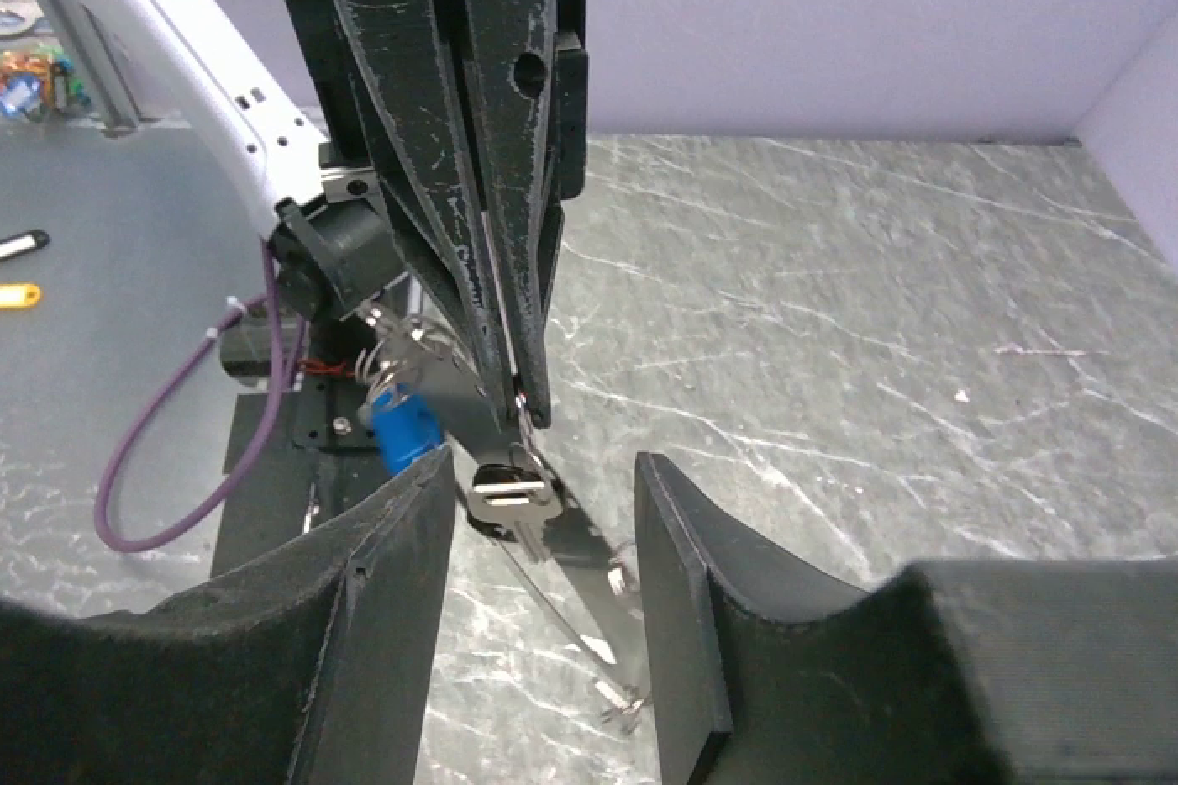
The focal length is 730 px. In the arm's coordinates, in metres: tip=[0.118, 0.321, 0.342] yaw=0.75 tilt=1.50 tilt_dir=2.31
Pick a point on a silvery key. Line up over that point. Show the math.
Silvery key: at (516, 484)
Where the gripper would land: (524, 749)
Error right in the image ~ -0.007 m
Error up in the image ~ 0.019 m
Image right, in the arm's axes = (cos(yaw), sin(yaw)) = (cos(0.75), sin(0.75)) = (0.732, 0.682)
Image up, in the arm's axes = (-sin(yaw), cos(yaw)) = (-0.682, 0.732)
Move = error right * image right + error up * image up = -0.007 * (0.732, 0.682) + 0.019 * (-0.682, 0.732) = (-0.018, 0.009) m
Goal = tip + move = (0.118, 0.321) + (-0.018, 0.009) = (0.100, 0.330) m
Distance to move = sqrt((-0.018)**2 + 0.009**2) = 0.02012 m
Lined up already (within 0.02 m)? 0.02012 >= 0.02, so no
